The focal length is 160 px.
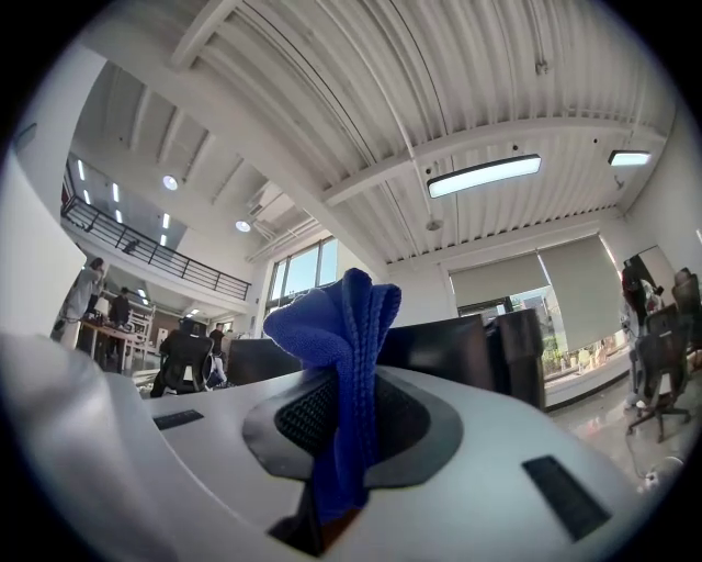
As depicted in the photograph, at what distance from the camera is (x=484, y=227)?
90.36 inches

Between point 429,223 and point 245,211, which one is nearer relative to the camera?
point 429,223

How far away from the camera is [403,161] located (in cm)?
129.5

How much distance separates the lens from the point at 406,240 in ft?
8.785

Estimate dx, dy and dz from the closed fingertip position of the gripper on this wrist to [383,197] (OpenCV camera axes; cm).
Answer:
(34.7, -110.5, 178.8)

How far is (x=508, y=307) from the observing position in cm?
227.4

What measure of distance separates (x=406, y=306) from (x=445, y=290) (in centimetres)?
77.8

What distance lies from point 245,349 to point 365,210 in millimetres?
2175

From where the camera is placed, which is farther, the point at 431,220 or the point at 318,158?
the point at 431,220

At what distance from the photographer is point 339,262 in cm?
418.4

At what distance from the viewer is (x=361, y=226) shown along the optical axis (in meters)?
2.360

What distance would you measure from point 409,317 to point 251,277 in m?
6.670

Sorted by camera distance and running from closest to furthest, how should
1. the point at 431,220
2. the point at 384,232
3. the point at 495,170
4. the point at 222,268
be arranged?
1. the point at 495,170
2. the point at 431,220
3. the point at 384,232
4. the point at 222,268

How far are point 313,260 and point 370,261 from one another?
3258 mm

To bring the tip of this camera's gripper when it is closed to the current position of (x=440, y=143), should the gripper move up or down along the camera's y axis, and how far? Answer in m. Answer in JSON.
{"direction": "up", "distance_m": 1.329}

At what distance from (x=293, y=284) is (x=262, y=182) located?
364.3 cm

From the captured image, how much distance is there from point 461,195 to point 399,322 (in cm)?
226.9

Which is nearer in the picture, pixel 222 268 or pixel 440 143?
pixel 440 143

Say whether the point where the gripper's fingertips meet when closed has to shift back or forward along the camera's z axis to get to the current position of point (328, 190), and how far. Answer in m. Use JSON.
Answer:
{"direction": "forward", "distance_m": 1.607}

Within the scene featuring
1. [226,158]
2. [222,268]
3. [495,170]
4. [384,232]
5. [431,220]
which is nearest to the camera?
[495,170]

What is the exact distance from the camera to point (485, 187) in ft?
5.306

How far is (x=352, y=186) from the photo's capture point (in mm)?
1526

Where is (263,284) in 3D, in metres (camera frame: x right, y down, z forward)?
(-3.653, 0.088, 6.116)

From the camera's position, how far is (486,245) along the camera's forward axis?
2.475 m

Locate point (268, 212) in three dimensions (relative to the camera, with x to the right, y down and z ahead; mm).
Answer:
(-2914, -2342, 4922)

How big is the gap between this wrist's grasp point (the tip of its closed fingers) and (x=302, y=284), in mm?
5561

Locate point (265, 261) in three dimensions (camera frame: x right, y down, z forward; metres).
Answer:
(-3.842, -0.894, 6.586)
